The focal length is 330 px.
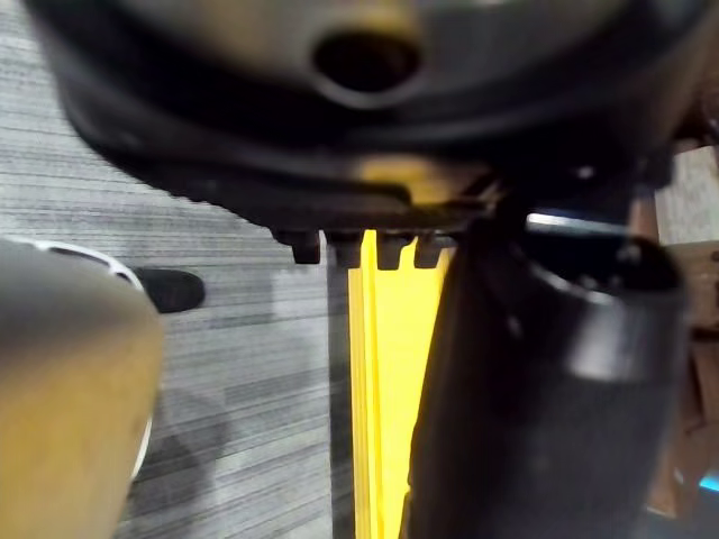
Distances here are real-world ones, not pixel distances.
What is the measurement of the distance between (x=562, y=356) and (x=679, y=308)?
0.017m

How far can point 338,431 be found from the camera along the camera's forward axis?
71.9 cm

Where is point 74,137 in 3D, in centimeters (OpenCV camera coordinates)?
(-43.3, -22.1, 48.1)

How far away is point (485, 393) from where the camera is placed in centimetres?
4.9

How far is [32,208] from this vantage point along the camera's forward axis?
45.8 cm

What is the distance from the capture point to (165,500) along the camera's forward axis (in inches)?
21.31

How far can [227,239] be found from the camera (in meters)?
0.587

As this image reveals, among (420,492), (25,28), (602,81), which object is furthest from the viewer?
(25,28)

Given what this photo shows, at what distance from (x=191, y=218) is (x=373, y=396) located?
41.5cm

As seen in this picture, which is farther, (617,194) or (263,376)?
(263,376)

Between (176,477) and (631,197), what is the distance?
69.4 cm

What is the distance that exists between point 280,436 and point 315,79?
0.703m

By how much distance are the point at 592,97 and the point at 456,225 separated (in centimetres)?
2.8

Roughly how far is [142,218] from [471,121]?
61.3 centimetres

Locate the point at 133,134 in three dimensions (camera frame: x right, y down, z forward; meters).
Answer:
(-0.032, -0.021, 0.044)

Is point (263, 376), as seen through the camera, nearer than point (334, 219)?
No

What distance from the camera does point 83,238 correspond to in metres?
0.487

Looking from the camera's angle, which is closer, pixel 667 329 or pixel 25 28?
pixel 667 329

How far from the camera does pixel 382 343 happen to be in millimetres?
516

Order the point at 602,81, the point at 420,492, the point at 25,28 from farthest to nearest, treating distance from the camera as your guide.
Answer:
the point at 25,28 → the point at 420,492 → the point at 602,81

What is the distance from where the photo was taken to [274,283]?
2.084 ft

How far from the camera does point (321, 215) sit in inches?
2.60

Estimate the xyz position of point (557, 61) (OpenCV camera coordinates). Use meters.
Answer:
(0.020, -0.025, 0.037)
